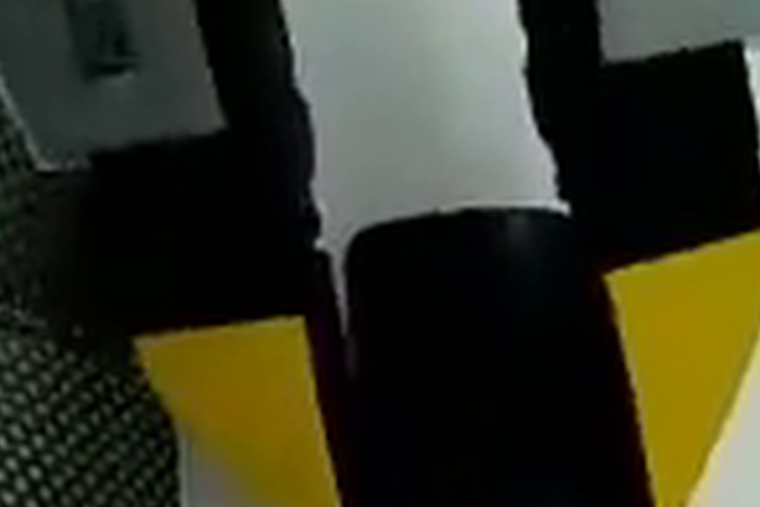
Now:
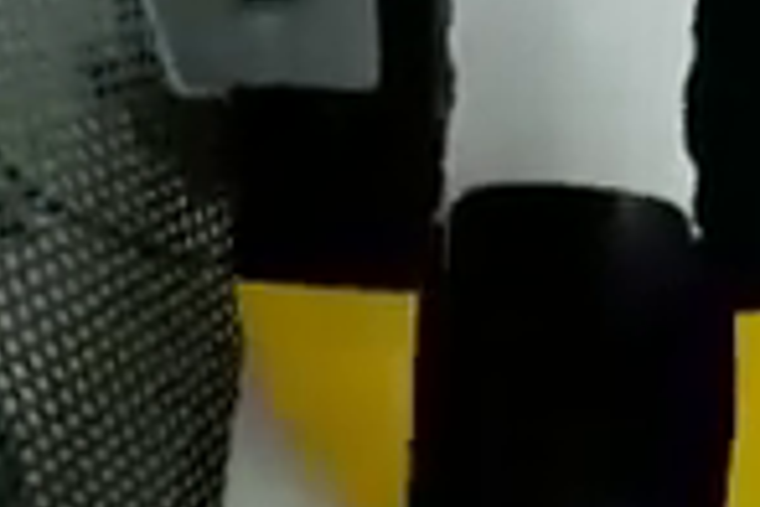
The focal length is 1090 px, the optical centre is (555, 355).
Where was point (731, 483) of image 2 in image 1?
[647, 448]
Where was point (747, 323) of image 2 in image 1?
[619, 282]
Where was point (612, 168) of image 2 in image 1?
[497, 181]
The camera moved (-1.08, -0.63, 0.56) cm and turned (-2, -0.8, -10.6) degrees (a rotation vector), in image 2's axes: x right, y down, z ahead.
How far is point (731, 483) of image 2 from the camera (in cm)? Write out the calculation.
Match in image 1: (647, 448)
Lens distortion: small
With the camera's turn undone = (647, 448) rotated by (2, 0.8, 10.6) degrees = (647, 427)
Parallax in x = 647 - 731 = -84 px
Pixels from centre = 647 - 555 = 92 px
Depth = (focal length · move right - pixels from centre · move ahead) / parallax = (1090 · (-1.08) - 92 · 0.56) / (-84) = (-1177.2 - 51.52) / (-84) = -1228.72 / (-84) = 14.6 cm
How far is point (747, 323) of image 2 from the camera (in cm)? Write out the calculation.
Match in image 1: (619, 282)
Lens distortion: small
With the camera's turn undone = (619, 282) rotated by (2, 0.8, 10.6) degrees = (650, 258)
Parallax in x = 650 - 747 = -97 px
Pixels from centre = 650 - 555 = 95 px
Depth = (focal length · move right - pixels from centre · move ahead) / parallax = (1090 · (-1.08) - 95 · 0.56) / (-97) = (-1177.2 - 53.2) / (-97) = -1230.4 / (-97) = 12.7 cm
